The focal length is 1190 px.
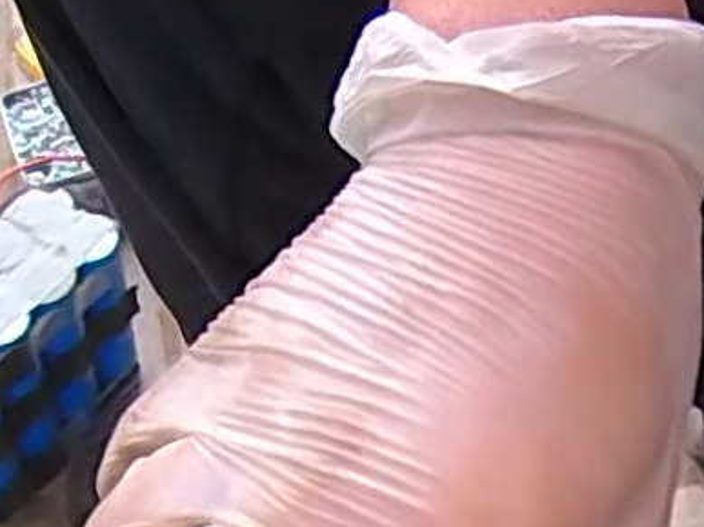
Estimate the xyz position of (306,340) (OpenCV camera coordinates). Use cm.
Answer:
(-0.8, 1.3, 20.9)

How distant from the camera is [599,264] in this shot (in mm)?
202

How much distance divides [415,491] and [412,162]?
6.2cm

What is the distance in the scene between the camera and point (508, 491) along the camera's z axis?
18.7 centimetres

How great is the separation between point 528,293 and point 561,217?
14 mm

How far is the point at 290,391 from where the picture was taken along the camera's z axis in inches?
8.03

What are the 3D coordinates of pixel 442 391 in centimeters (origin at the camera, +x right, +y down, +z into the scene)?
(1.4, 2.0, 19.4)

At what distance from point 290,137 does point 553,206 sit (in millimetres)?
190

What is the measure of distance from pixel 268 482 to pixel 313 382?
1.8cm

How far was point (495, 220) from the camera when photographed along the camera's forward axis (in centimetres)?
20.6

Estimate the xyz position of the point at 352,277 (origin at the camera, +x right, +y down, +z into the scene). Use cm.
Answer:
(0.0, 0.2, 21.1)

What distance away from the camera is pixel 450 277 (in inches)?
8.00

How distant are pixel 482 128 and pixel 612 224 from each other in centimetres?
2.8

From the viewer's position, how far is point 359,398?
7.80 inches

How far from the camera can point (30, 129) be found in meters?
0.774

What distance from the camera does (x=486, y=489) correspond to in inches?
7.34

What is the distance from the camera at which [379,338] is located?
0.202 meters
